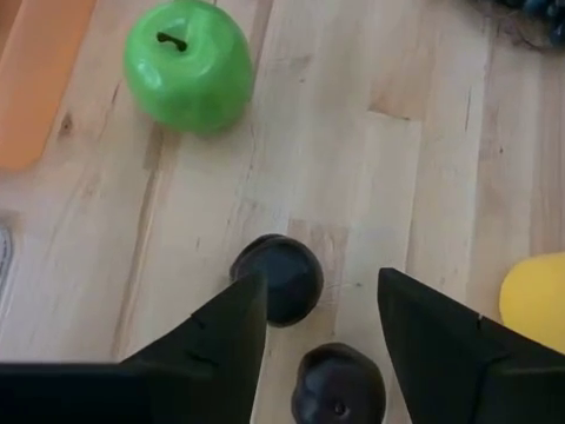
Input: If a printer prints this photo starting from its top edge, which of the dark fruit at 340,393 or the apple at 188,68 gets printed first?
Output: the apple
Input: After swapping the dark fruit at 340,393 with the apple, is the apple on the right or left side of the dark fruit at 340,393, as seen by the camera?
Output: right
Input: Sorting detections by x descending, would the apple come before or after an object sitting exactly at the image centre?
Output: after
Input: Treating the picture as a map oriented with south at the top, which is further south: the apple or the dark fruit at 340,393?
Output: the apple
